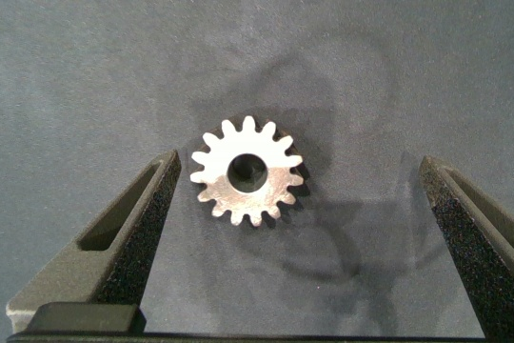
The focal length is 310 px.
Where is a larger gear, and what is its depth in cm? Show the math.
Location: (249, 146)
Edge pixels: (226, 120), (263, 211)
Apparent size = √((263 − 226)² + (211 − 120)²) = 98 px
Physical size ≈ 3.8 cm
Distance from the camera = focal length × physical size / apparent size = 310 × 3.8 / 98 = 12.0 cm
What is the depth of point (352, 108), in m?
0.140
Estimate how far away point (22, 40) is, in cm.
12.7
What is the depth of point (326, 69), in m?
0.136
